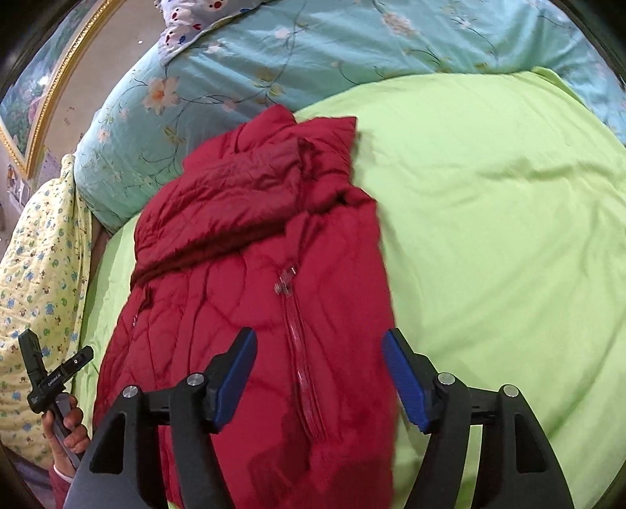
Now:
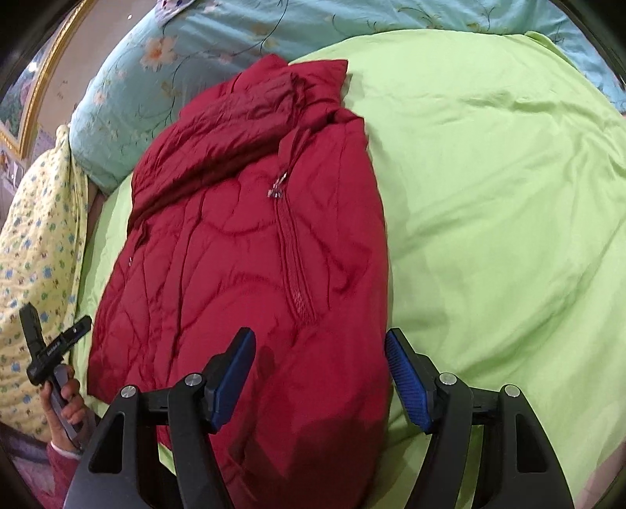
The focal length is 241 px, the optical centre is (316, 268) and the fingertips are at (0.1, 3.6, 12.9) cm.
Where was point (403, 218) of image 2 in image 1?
[416, 333]
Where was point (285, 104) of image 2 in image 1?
[292, 179]
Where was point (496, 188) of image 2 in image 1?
[513, 288]
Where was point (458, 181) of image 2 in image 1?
[475, 285]
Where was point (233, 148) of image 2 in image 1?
[237, 226]
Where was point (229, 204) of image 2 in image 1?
[235, 290]
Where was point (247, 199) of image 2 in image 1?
[254, 287]
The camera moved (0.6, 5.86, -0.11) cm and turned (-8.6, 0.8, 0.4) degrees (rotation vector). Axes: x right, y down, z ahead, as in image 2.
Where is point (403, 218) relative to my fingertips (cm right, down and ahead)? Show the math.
Match in image 1: (416, 333)
Lens distortion: too large to triangulate
Estimated depth ≈ 17.1 cm
Right of the camera ≈ 6.6 cm
Down from the camera ≈ -3.8 cm
From the fingertips = (right, down, depth) - fingertips = (6.6, -3.8, 17.1) - (0.1, 3.6, 12.9) = (6.5, -7.4, 4.2) cm
Between the fingers? no
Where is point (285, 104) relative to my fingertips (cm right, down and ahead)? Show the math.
Match in image 1: (292, 179)
Lens distortion: too large to triangulate
Estimated depth ≈ 24.6 cm
Right of the camera ≈ -3.8 cm
Down from the camera ≈ -20.2 cm
From the fingertips = (right, down, depth) - fingertips = (-3.8, -20.2, 24.6) - (0.1, 3.6, 12.9) = (-3.9, -23.8, 11.7) cm
Between the fingers? no
